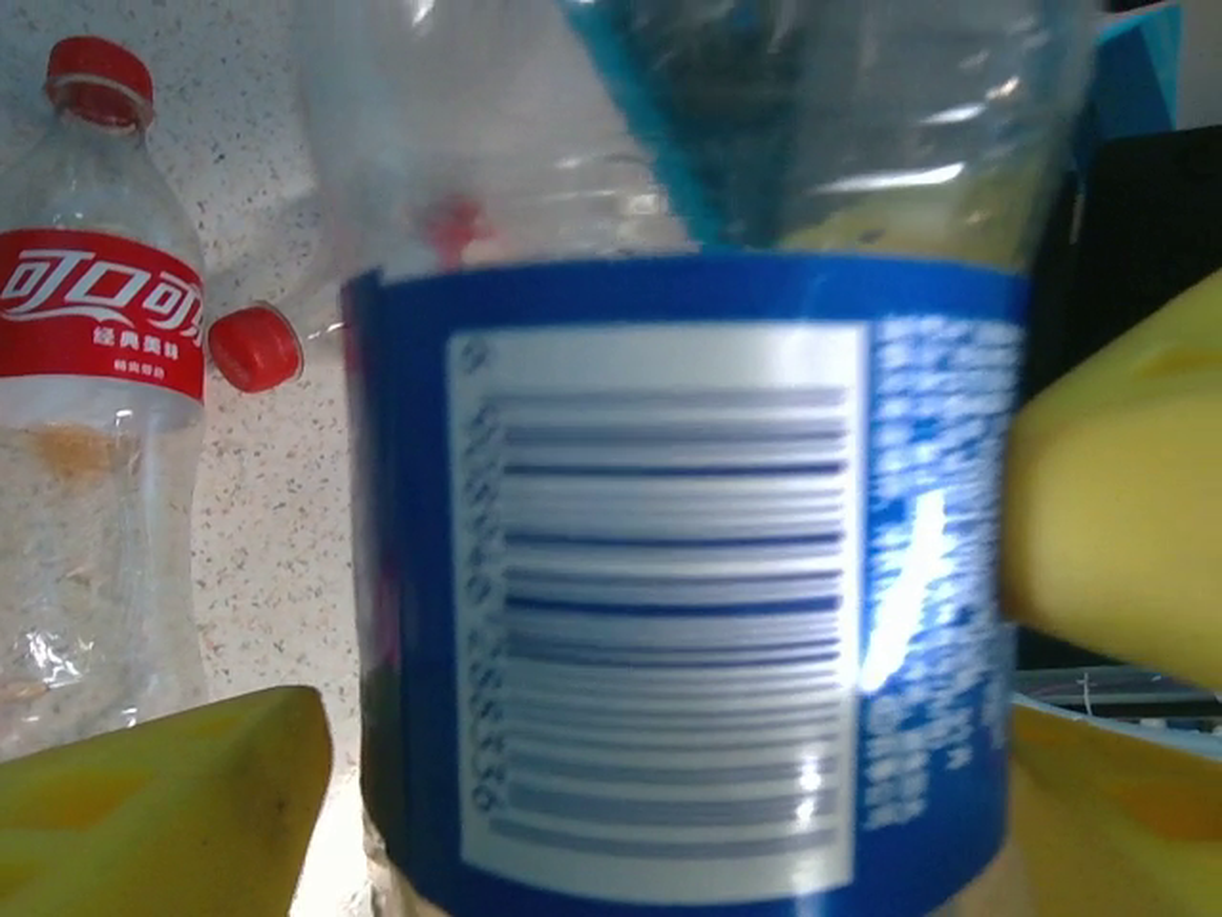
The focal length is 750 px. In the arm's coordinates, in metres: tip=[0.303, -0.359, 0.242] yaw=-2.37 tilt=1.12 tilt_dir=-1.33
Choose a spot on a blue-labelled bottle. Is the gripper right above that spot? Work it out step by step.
Blue-labelled bottle: at (669, 574)
Spot straight below the gripper: (113, 754)
Error right in the picture ≈ -0.036 m, ignoring height (the point only appears right of the landing spot because of the viewpoint)
Error up in the picture ≈ 0.006 m
Picture right, in the arm's axes = (cos(yaw), sin(yaw)) = (cos(-2.37), sin(-2.37)) = (-0.717, -0.697)
Picture up, in the arm's axes = (-sin(yaw), cos(yaw)) = (0.697, -0.717)
Move = error right * picture right + error up * picture up = -0.036 * (-0.717, -0.697) + 0.006 * (0.697, -0.717) = (0.030, 0.021) m
Goal = tip + move = (0.303, -0.359) + (0.030, 0.021) = (0.333, -0.338) m
Distance to move = sqrt(0.030^2 + 0.021^2) = 0.037 m
Lined up (within 0.02 m)? 0.037 >= 0.02, so no
